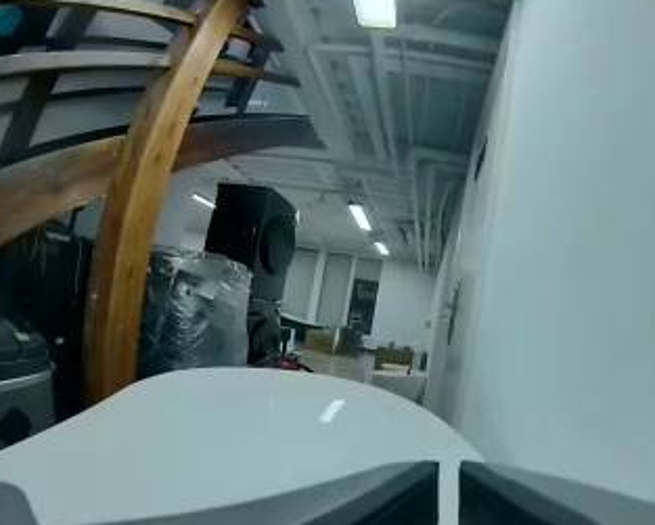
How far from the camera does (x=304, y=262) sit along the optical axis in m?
3.286

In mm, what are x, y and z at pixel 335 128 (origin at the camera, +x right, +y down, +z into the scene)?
(20, -817, 1977)

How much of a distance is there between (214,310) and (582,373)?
1466 millimetres

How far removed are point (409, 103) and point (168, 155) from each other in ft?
3.704

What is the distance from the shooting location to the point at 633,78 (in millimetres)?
186

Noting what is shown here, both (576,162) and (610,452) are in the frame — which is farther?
(576,162)

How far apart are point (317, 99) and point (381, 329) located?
2073 millimetres

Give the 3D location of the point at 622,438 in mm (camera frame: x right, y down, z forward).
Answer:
(197, 121, 134)

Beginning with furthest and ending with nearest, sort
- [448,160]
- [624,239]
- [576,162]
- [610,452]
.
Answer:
[448,160]
[576,162]
[624,239]
[610,452]

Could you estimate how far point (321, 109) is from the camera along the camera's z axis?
181.8 centimetres

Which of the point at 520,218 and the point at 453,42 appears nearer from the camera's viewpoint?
the point at 520,218

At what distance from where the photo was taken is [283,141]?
181.2 cm

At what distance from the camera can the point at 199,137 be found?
1.285 m

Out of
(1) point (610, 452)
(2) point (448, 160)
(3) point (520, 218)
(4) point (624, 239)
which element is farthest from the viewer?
(2) point (448, 160)

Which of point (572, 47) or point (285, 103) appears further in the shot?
point (285, 103)

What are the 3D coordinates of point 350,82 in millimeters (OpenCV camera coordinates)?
(72, -951, 1654)

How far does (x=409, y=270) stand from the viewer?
2998 mm

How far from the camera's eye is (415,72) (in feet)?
4.047

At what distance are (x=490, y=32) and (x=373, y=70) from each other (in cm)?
53.3

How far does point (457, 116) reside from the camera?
60.42 inches

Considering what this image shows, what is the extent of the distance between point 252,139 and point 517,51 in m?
1.201

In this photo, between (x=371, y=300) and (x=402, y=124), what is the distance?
1.738 metres

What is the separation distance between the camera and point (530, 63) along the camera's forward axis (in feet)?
1.870
